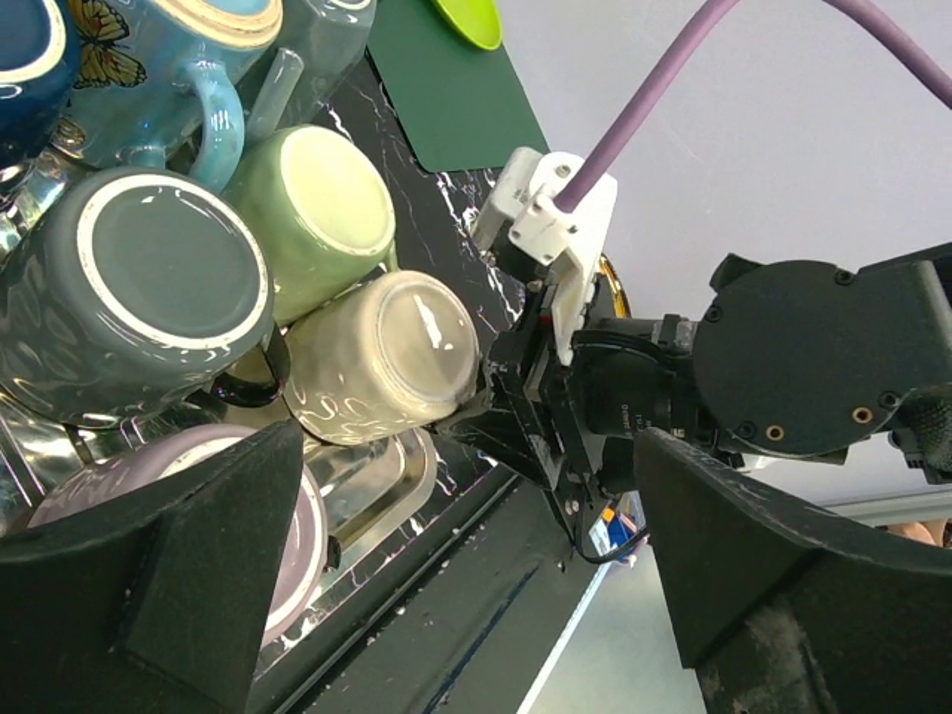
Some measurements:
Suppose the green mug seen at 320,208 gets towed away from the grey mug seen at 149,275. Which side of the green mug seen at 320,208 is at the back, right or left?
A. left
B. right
A.
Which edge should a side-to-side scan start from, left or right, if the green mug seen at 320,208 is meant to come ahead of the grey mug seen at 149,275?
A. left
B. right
B.
